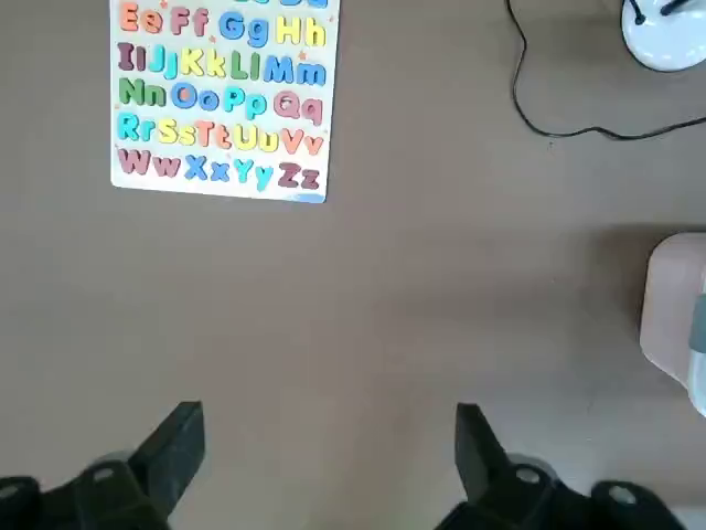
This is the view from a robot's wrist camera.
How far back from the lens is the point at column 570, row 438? 65.9 cm.
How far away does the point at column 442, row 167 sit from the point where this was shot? 59.0 cm.
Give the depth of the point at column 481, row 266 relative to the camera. 61.4 cm.
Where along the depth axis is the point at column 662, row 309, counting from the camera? 54.9 cm.
